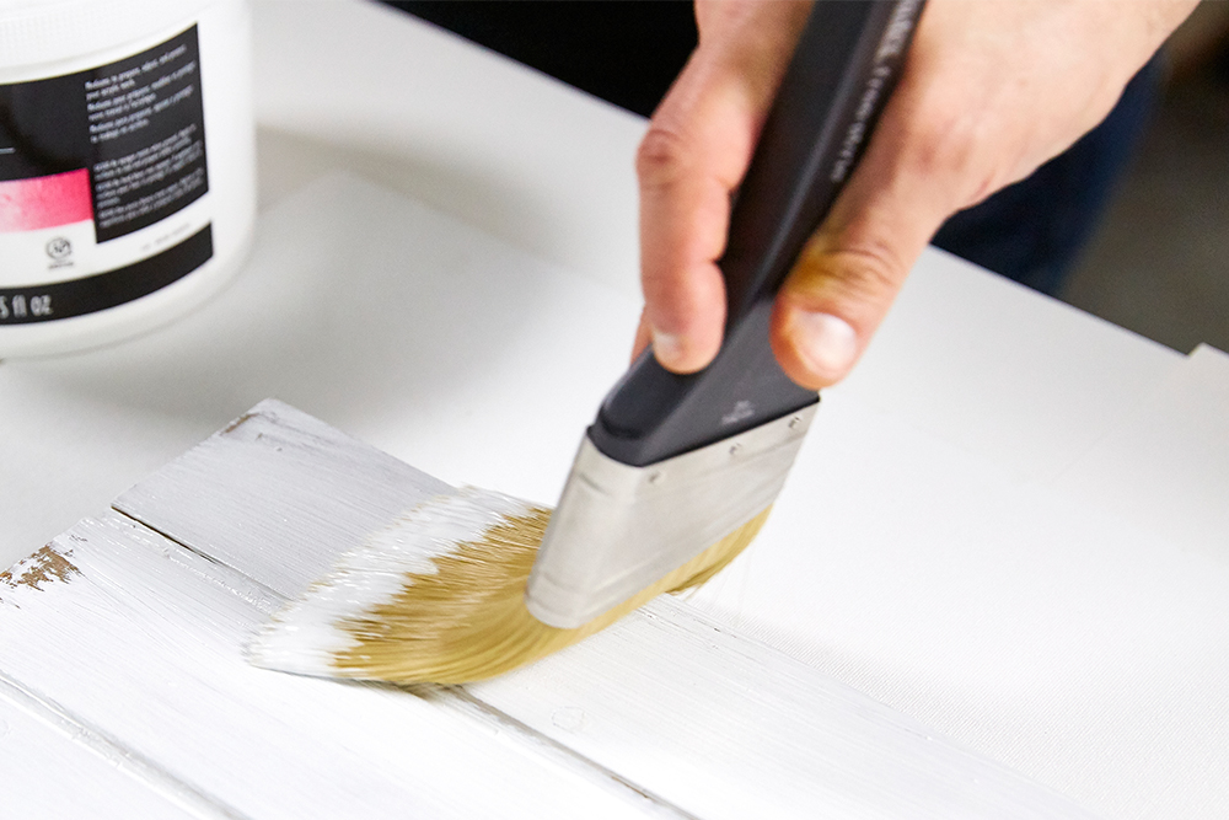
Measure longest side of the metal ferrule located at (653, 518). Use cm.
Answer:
Around 7.6cm long.
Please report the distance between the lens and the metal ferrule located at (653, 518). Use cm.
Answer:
I'd estimate 40.6cm.
